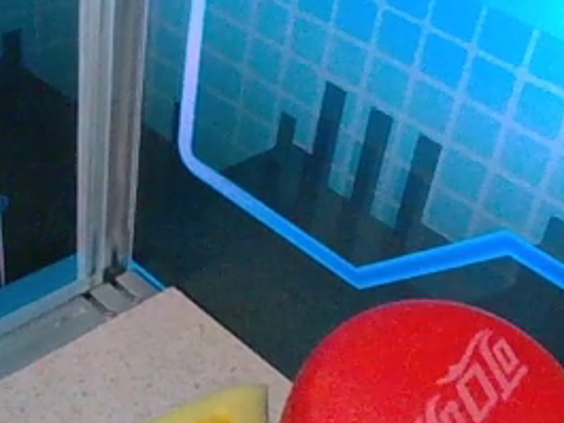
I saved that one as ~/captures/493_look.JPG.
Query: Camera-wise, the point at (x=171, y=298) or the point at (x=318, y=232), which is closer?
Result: the point at (x=318, y=232)
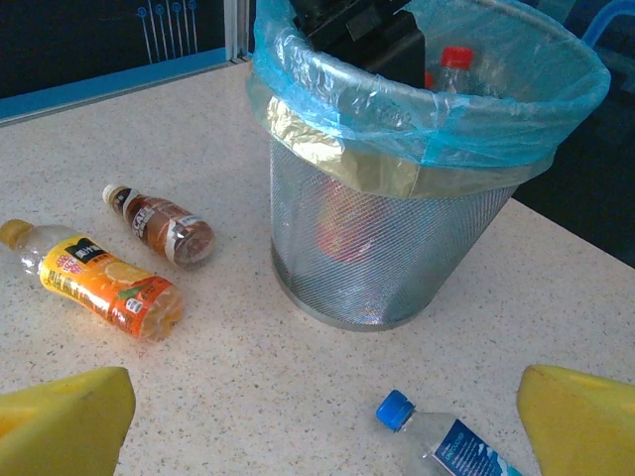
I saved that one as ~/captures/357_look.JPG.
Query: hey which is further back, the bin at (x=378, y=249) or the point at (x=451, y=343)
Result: the point at (x=451, y=343)
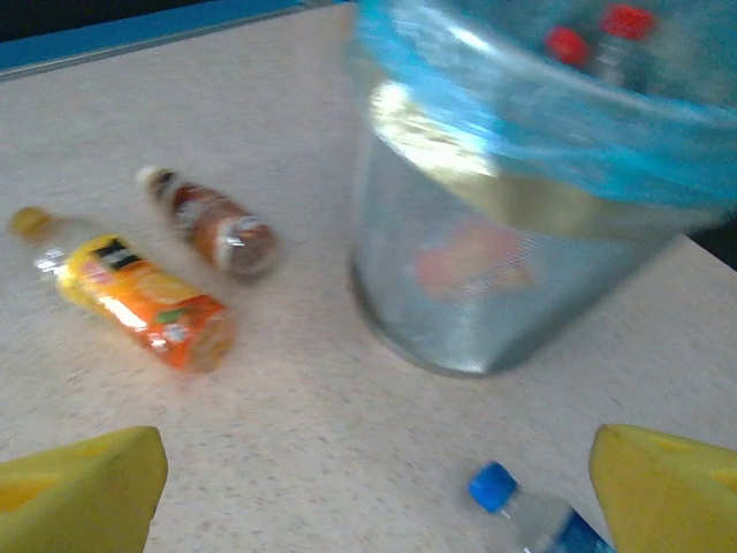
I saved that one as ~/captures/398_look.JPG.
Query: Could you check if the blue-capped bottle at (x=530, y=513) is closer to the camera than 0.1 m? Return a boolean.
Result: false
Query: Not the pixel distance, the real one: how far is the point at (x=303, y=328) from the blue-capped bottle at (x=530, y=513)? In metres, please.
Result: roughly 0.226 m
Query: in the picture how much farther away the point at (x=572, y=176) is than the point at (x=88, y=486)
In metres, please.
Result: roughly 0.113 m
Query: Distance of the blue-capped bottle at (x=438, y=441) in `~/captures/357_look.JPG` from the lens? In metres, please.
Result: roughly 0.306 m
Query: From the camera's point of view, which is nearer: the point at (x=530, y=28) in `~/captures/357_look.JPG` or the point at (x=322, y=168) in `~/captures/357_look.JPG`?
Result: the point at (x=322, y=168) in `~/captures/357_look.JPG`
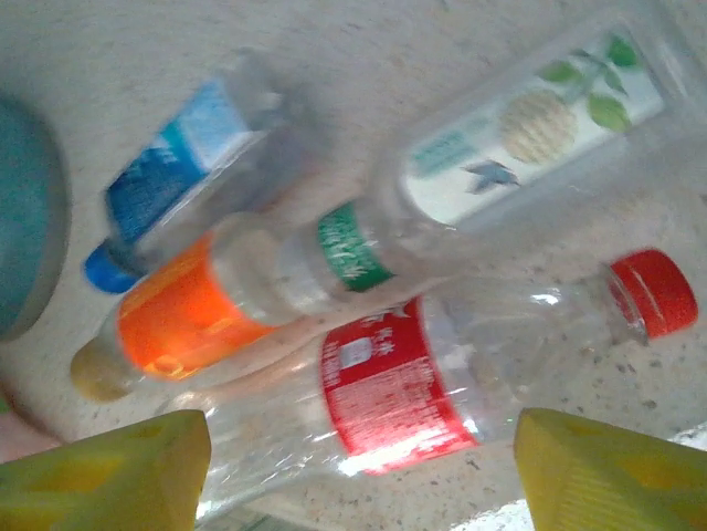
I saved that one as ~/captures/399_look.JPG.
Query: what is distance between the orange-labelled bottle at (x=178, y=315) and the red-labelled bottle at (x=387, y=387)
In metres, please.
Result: roughly 0.103 m
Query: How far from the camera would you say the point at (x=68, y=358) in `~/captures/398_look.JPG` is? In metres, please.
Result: roughly 0.352 m
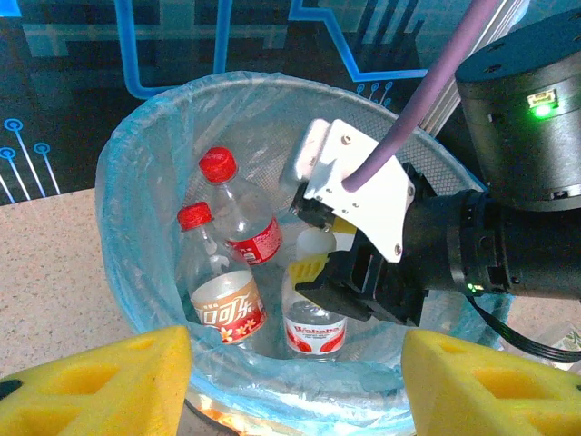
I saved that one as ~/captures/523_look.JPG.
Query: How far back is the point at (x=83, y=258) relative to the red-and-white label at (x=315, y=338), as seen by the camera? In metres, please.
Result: roughly 0.188 m
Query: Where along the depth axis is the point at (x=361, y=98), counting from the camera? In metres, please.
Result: roughly 0.316 m
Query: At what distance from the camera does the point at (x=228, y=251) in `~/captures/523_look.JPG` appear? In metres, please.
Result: roughly 0.340 m
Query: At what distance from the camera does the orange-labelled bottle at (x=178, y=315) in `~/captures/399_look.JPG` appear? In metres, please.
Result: roughly 0.195 m
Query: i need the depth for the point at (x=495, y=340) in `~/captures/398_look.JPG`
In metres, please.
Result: roughly 0.328 m
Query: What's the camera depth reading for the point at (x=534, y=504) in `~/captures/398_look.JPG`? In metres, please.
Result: roughly 0.305 m
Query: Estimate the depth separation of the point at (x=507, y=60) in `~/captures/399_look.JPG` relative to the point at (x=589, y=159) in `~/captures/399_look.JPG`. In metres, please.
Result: roughly 0.063 m
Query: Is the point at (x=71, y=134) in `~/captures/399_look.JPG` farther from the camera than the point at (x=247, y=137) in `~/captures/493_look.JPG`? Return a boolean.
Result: false
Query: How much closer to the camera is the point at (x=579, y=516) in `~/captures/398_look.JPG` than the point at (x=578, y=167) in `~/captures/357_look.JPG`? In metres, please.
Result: 0.262 m
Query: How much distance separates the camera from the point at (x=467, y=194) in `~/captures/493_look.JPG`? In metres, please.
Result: roughly 0.561 m
